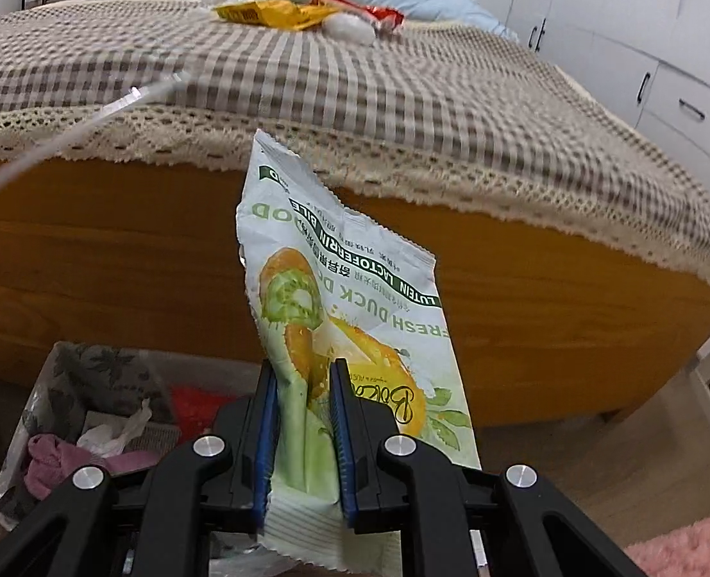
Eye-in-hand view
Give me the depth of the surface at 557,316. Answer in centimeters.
34.7 centimeters
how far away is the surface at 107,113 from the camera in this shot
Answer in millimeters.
184 millimeters
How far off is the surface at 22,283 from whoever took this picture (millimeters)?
252 millimeters
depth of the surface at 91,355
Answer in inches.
12.2 inches
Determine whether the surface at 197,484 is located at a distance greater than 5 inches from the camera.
Nope
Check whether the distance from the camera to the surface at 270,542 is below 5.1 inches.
Yep
